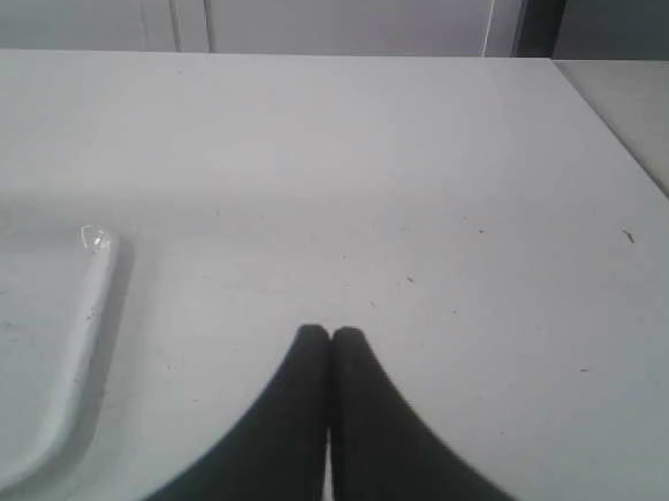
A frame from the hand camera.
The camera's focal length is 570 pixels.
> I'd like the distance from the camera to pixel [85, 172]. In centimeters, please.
47.2
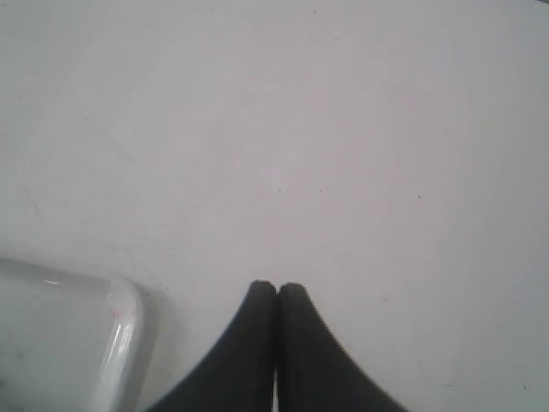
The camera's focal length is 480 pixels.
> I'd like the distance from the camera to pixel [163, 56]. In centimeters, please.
38.0
